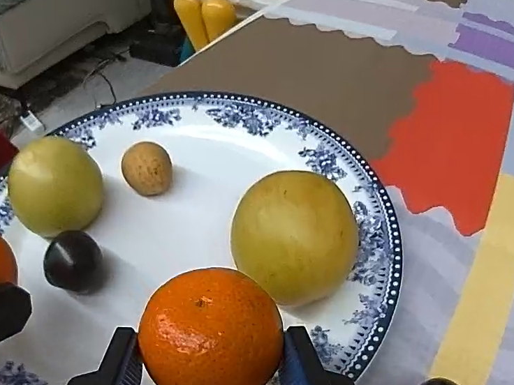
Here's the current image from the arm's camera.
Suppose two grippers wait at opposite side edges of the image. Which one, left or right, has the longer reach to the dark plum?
Right.
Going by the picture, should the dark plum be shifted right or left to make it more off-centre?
Left.
